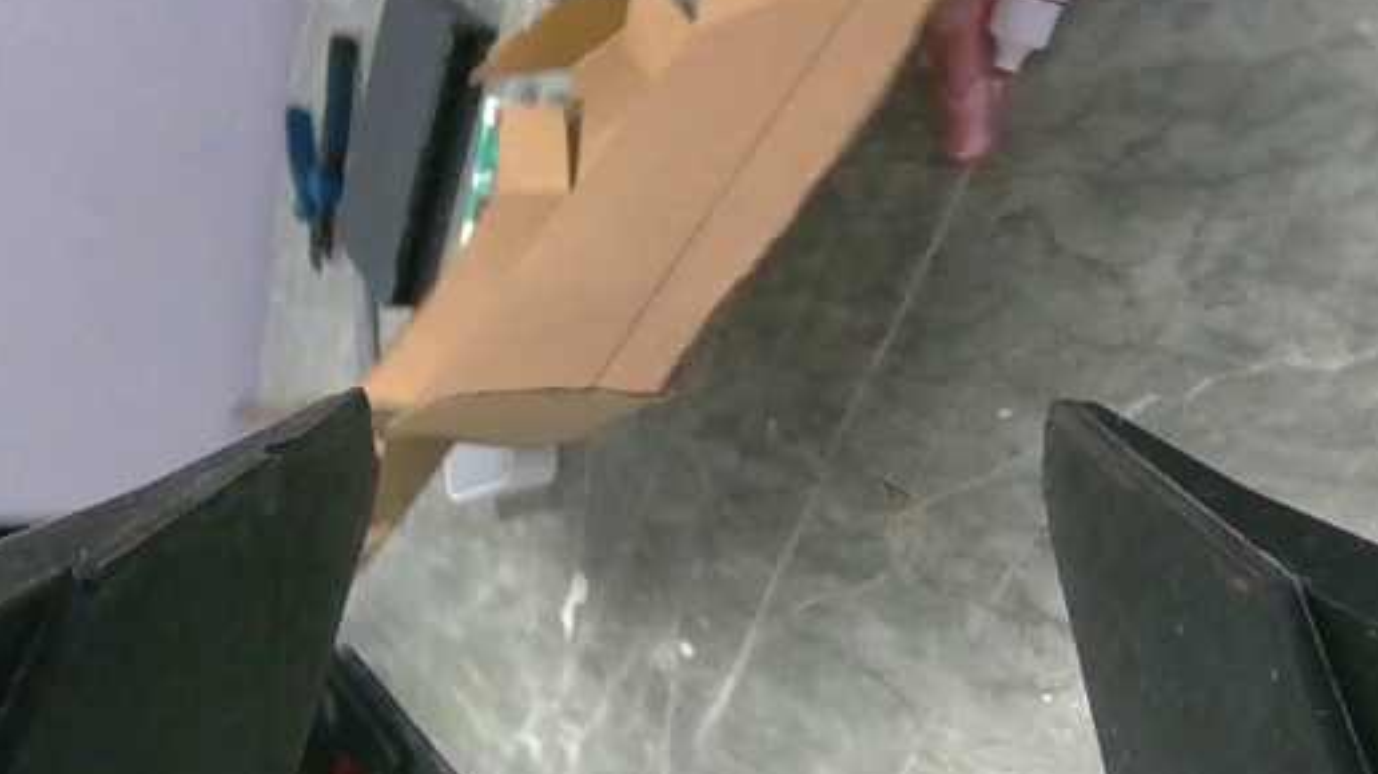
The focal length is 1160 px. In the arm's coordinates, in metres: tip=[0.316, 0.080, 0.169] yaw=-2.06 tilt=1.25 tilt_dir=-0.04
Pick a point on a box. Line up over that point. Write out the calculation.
Box: pixel (660, 174)
Where the gripper would land: (1326, 433)
Error right in the picture: about -0.095 m
Error up in the picture: about 0.059 m
Picture right, in the arm's axes = (cos(yaw), sin(yaw)) = (cos(-2.06), sin(-2.06)) = (-0.470, -0.883)
Picture up, in the arm's axes = (-sin(yaw), cos(yaw)) = (0.883, -0.470)
Move = error right * picture right + error up * picture up = -0.095 * (-0.470, -0.883) + 0.059 * (0.883, -0.470) = (0.097, 0.056) m
Goal = tip + move = (0.316, 0.080) + (0.097, 0.056) = (0.413, 0.136) m
Distance to move = sqrt(0.097^2 + 0.056^2) = 0.112 m
Lined up before the move (within 0.02 m)? 0.112 >= 0.02, so no
